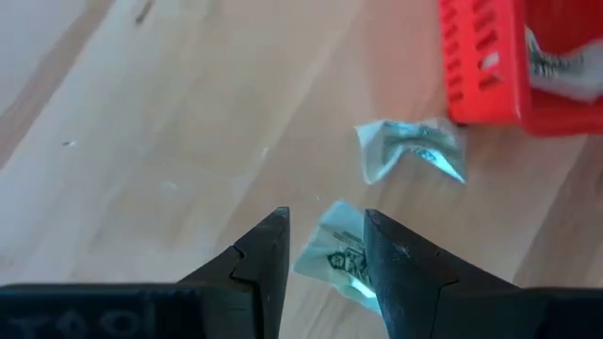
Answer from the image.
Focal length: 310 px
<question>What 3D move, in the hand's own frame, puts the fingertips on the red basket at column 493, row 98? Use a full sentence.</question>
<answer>The hand-frame displacement from the fingertips to the red basket at column 493, row 98 is 53 mm right, 44 mm up and 7 mm forward.</answer>
